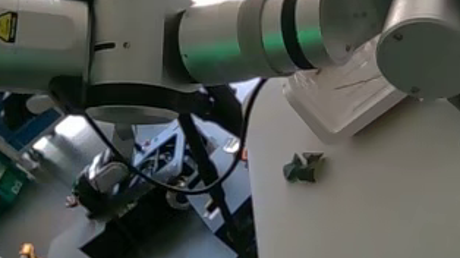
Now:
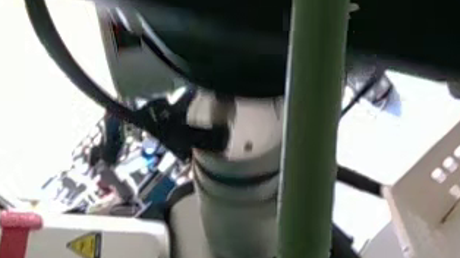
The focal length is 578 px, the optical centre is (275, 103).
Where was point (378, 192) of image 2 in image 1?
hidden
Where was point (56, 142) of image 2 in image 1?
out of view
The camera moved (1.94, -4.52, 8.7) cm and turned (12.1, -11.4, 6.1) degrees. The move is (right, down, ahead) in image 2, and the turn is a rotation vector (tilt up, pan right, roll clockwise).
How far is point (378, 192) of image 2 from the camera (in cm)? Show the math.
In image 1: hidden, so can't triangulate
Depth by eye ≈ 136.6 cm
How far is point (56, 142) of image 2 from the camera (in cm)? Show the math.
In image 1: out of view, so can't triangulate
Depth by eye ≈ 466.9 cm
